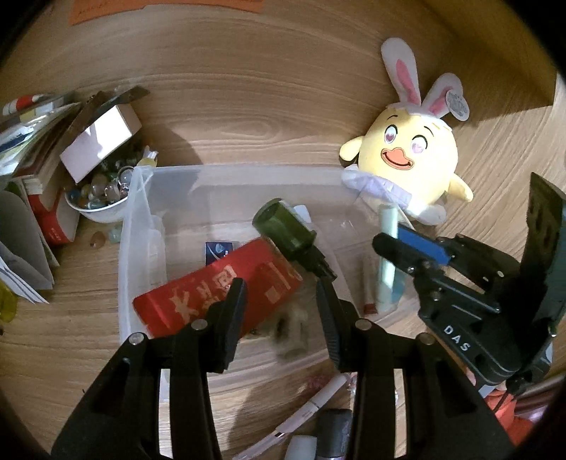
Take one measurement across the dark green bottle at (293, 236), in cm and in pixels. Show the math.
Actual span ~ 9.6 cm
Endpoints: (262, 207), (336, 276)
Span in pixels = sqrt((336 - 262)**2 + (276 - 207)**2) = 101 px
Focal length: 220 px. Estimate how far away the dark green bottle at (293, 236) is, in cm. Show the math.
Depth = focal length * actual span / span in pixels = 220 * 9.6 / 101 = 20.9 cm
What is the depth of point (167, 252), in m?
0.189
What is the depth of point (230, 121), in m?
0.240
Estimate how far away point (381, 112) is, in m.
0.303
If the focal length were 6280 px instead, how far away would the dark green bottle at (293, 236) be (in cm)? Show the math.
Depth = focal length * actual span / span in pixels = 6280 * 9.6 / 101 = 596.9 cm
